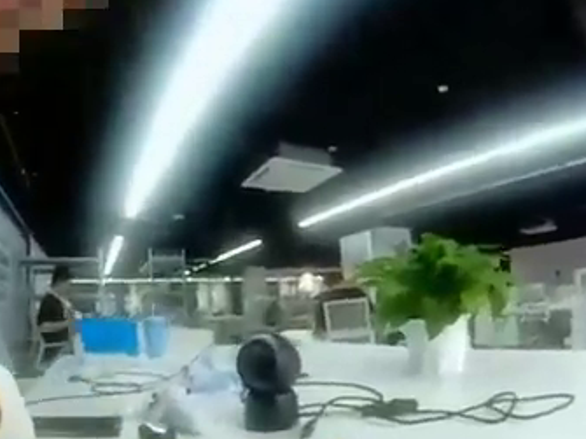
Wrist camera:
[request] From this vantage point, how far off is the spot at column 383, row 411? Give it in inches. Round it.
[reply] It's about 19 inches away.
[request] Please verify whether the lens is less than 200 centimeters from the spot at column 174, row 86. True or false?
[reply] false
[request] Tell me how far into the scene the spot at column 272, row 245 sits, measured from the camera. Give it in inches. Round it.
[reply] I'd say 221 inches.
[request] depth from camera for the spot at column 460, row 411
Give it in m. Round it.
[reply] 0.44 meters from the camera.
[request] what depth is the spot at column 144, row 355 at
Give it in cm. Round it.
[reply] Approximately 125 centimeters.
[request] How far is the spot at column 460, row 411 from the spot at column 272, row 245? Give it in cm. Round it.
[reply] About 521 centimeters.
